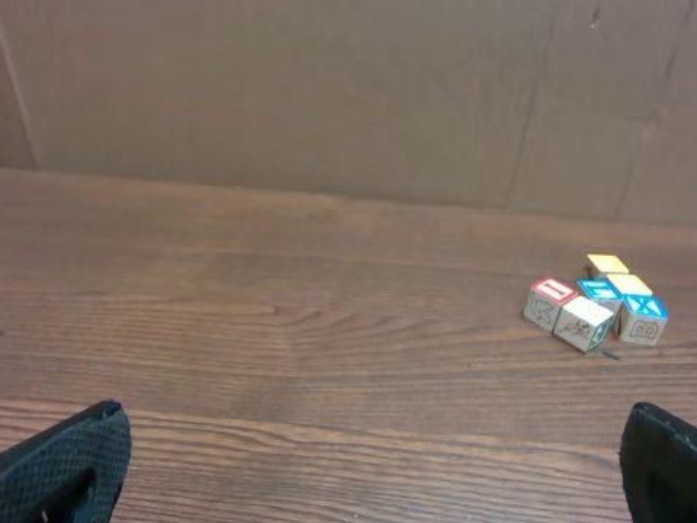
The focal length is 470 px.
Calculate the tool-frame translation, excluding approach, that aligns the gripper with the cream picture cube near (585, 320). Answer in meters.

right: 0.171, down: 0.132

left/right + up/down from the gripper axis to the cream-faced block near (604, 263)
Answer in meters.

right: 0.223, down: 0.124

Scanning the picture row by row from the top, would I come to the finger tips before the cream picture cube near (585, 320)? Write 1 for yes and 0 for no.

0

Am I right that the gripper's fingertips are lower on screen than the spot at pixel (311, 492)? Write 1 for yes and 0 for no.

0

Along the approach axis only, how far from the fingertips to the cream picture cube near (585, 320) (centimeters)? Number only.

24.3

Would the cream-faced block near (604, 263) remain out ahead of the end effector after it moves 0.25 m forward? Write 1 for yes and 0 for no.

1

